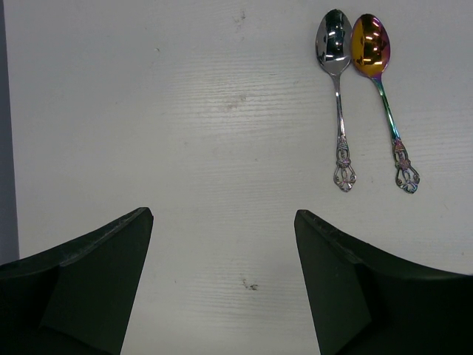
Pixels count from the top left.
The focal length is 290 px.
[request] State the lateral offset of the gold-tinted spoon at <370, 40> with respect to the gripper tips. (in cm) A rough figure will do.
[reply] right: 12 cm
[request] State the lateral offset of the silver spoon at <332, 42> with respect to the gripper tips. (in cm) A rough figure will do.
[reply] right: 9 cm
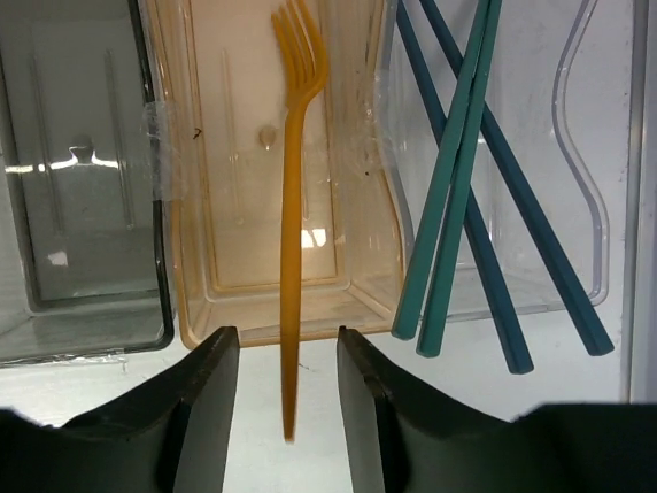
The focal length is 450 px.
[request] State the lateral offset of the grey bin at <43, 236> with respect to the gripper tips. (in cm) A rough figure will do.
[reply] left: 11 cm
